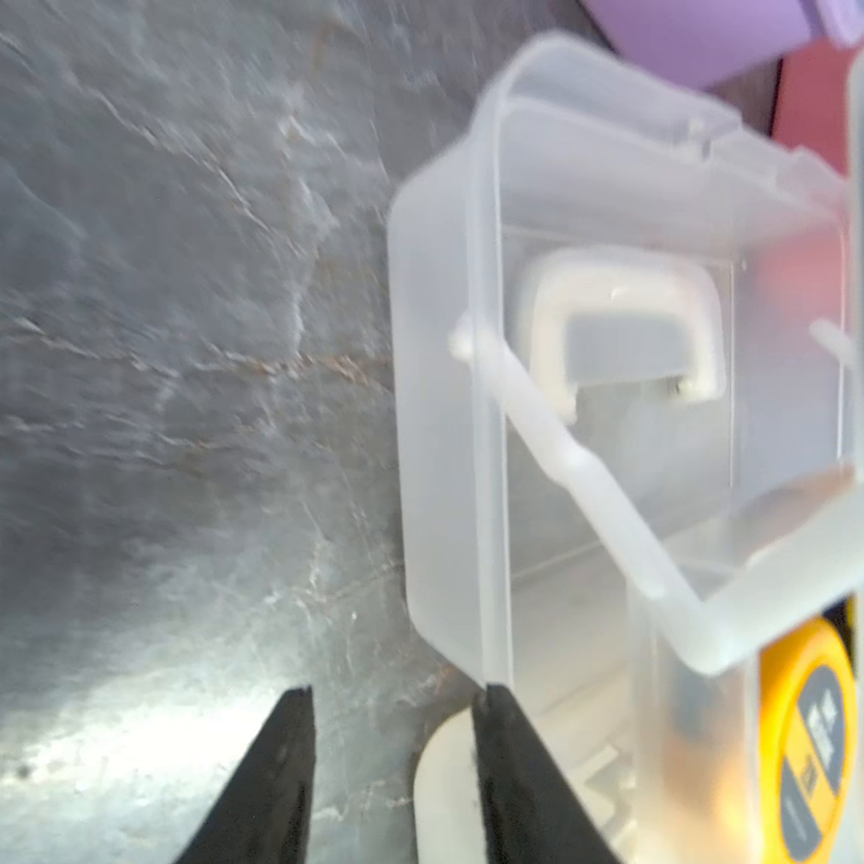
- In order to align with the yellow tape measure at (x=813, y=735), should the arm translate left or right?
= right
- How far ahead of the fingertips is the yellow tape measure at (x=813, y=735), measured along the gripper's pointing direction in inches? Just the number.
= 0.2
